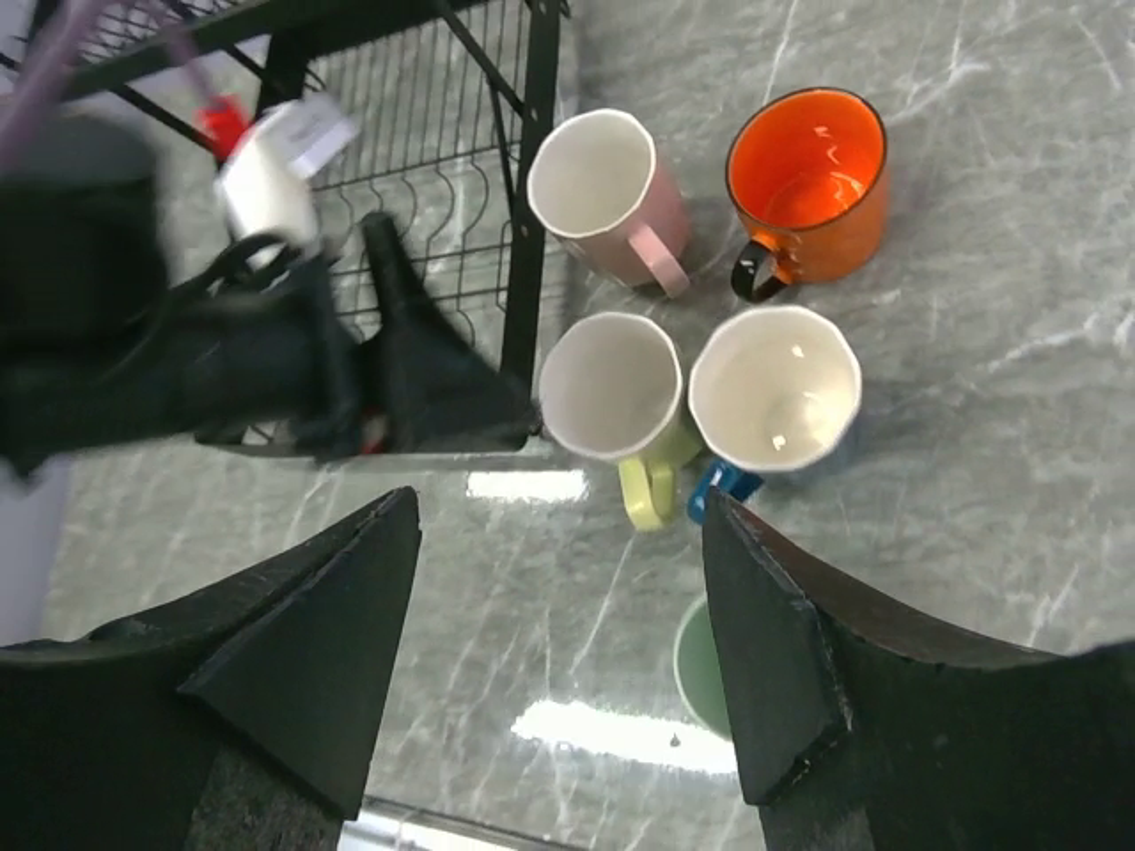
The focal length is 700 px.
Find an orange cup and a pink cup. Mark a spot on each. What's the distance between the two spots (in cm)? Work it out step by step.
Orange cup: pixel (806, 169), depth ≈ 44.8 cm
Pink cup: pixel (600, 190), depth ≈ 43.8 cm
Gap in the image plane ≈ 13.4 cm
Depth gap = 44.8 - 43.8 = 1.0 cm
Distance = √(gap in the image plane² + depth gap²) = √(13.4² + 1.0²) = 13.4 cm
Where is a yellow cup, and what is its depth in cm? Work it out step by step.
Location: (612, 382)
Edge pixels: (564, 337), (682, 465)
Apparent span = √((682 - 564)² + (465 - 337)²) = 174 px
Real span ≈ 9.8 cm
Distance from the camera = focal length × real span / apparent span = 700 × 9.8 / 174 = 39.4 cm
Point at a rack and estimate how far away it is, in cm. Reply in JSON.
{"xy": [444, 84], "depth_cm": 63.4}
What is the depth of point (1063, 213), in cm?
40.6
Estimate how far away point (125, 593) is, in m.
0.664
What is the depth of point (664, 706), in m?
0.439
